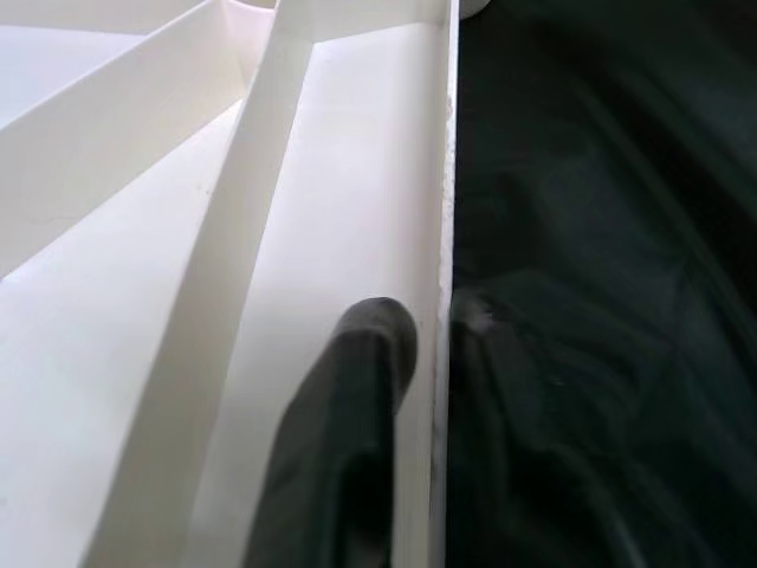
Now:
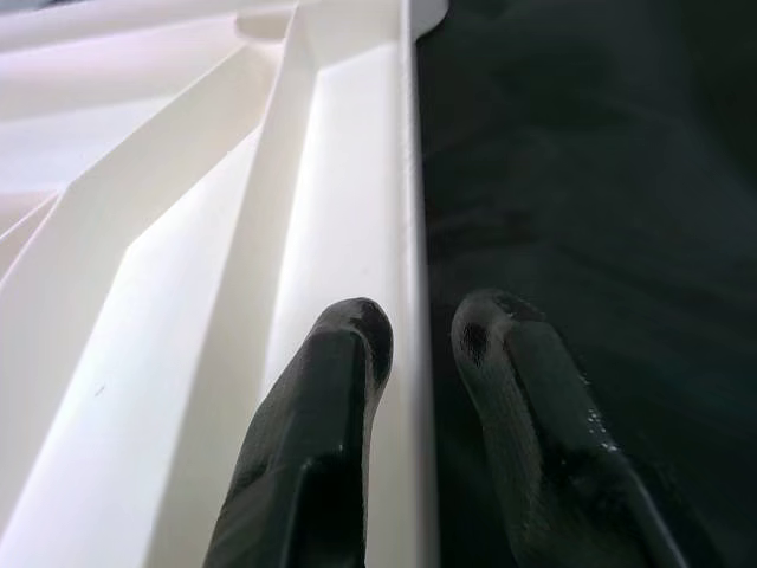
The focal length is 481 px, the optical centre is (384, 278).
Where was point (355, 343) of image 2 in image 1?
on the gripper
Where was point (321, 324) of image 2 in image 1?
on the gripper
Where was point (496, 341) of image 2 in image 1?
on the gripper
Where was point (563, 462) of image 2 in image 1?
on the gripper
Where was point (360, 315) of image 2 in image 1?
on the gripper
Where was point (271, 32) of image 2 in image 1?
out of view
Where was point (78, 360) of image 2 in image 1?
out of view
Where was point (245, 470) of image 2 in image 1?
on the gripper
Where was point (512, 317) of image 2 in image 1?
on the gripper
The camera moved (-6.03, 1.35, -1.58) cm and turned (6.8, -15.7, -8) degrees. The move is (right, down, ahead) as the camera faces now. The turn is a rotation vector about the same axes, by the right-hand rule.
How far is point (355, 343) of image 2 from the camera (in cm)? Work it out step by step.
Same point in image 1: it moves with the camera, so can't triangulate
Estimated depth ≈ 7.6 cm
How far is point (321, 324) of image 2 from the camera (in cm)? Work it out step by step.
Same point in image 1: it moves with the camera, so can't triangulate
Estimated depth ≈ 8.6 cm
